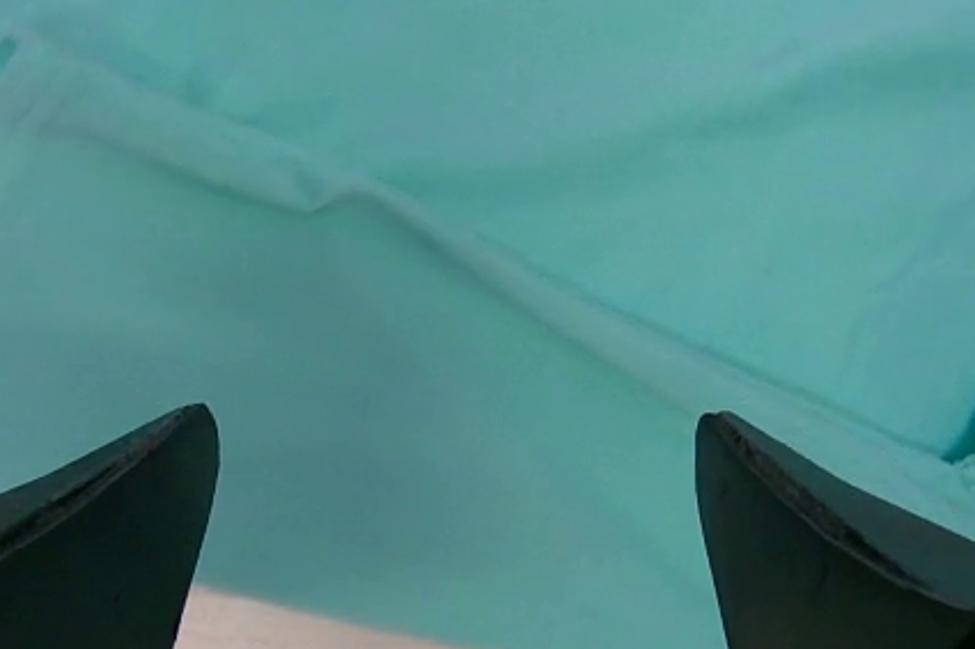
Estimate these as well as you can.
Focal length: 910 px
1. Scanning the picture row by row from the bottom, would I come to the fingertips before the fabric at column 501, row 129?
yes
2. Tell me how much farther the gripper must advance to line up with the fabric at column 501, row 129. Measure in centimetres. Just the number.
14.8
